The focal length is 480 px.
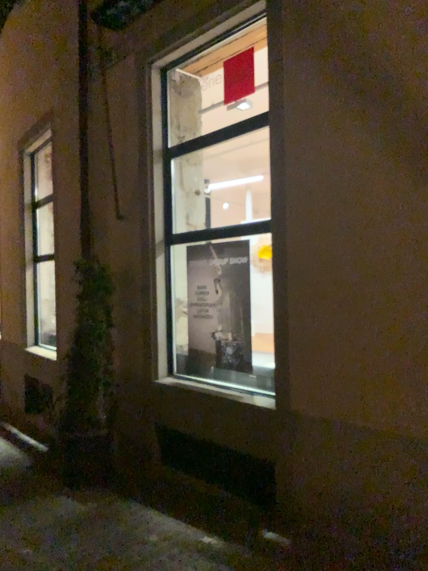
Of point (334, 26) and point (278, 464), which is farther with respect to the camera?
point (278, 464)

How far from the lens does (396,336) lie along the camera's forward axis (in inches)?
110

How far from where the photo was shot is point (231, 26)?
3816 millimetres

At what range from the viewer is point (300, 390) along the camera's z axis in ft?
10.9

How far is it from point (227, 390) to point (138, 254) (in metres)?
1.71

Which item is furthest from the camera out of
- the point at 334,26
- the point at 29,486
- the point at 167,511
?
the point at 29,486

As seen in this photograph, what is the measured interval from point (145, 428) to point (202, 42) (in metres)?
3.56

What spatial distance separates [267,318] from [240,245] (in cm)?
72

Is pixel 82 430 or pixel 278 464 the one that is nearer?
pixel 278 464

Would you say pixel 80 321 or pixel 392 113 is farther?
pixel 80 321

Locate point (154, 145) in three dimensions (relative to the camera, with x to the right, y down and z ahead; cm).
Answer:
(-58, -132, 471)

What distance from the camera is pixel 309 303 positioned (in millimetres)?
3262

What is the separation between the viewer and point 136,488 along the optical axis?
4227 mm

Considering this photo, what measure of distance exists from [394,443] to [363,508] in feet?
1.62

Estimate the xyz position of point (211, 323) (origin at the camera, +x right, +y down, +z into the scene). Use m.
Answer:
(-0.01, 0.40, 4.32)

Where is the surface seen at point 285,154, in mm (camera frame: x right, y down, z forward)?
(508, -881, 3369)

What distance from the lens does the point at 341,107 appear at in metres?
3.06

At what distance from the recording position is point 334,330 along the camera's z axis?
10.2 ft

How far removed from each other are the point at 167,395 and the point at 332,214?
2.35 m

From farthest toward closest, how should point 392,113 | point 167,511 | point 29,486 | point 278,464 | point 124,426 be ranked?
1. point 124,426
2. point 29,486
3. point 167,511
4. point 278,464
5. point 392,113

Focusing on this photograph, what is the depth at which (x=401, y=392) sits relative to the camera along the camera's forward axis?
2775mm

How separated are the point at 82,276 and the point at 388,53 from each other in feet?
10.7

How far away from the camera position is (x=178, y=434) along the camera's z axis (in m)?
4.43
